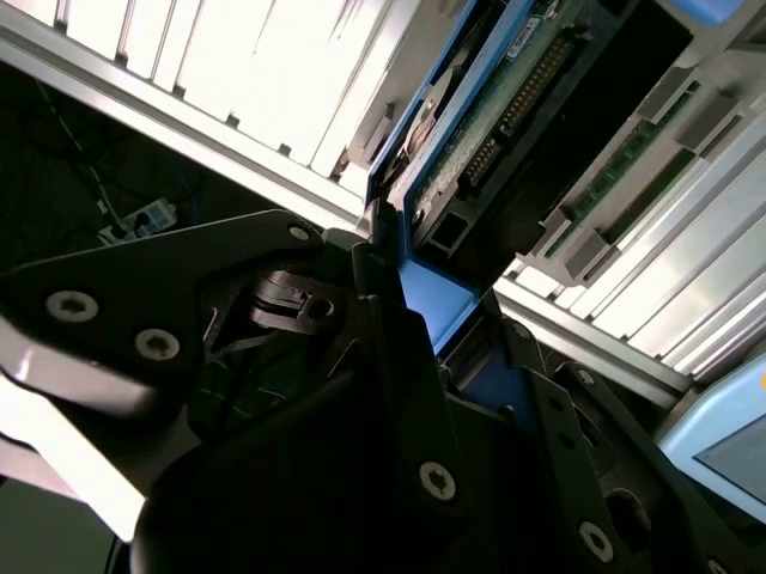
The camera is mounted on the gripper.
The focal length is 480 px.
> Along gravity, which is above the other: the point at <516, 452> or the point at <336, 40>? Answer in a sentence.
The point at <516, 452> is higher.
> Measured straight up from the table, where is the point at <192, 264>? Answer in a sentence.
It's 26 centimeters up.
